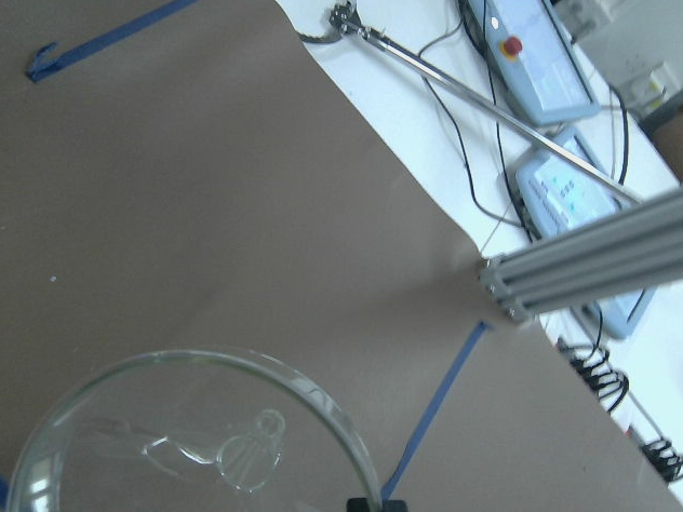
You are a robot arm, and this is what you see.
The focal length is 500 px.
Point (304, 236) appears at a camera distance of 0.42 m.
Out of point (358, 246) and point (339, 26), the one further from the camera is point (339, 26).
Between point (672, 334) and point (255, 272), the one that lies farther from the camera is point (672, 334).
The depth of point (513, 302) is 0.49 m.
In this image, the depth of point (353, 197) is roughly 0.46 m.
